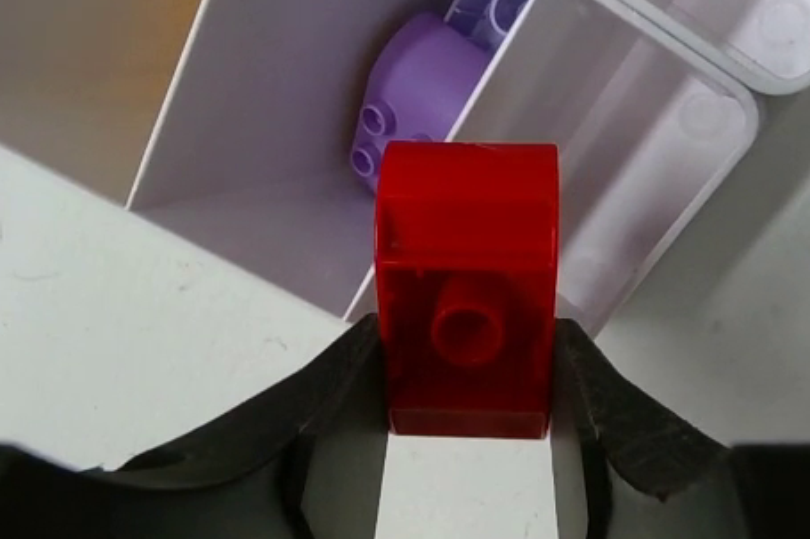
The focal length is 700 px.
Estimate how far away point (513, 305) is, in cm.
12.3
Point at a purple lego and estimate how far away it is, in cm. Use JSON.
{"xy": [424, 79], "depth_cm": 18.3}
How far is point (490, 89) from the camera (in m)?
0.14
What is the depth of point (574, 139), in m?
0.22
